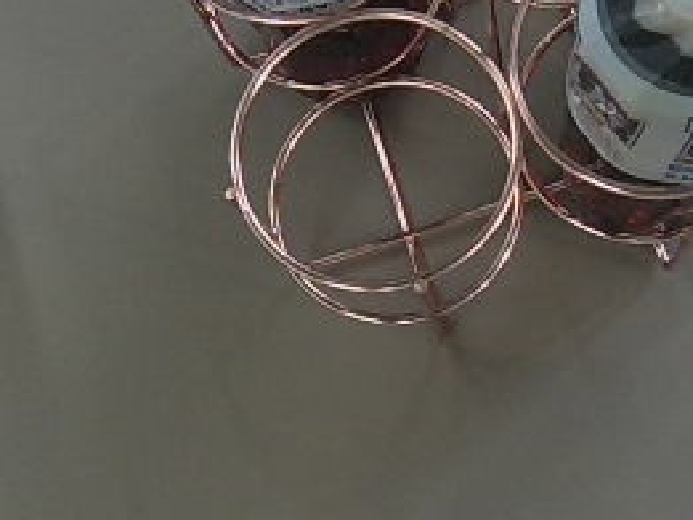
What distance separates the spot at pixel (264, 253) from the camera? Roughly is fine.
roughly 49 centimeters

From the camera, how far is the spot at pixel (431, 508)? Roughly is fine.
roughly 46 centimeters

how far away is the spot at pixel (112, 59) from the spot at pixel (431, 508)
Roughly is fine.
roughly 23 centimeters

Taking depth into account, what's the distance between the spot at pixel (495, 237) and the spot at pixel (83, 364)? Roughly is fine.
roughly 17 centimeters

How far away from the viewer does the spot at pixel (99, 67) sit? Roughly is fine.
roughly 52 centimeters

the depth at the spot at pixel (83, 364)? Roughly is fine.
roughly 49 centimeters

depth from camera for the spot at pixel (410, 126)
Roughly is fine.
roughly 49 centimeters

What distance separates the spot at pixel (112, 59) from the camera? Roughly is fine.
roughly 52 centimeters

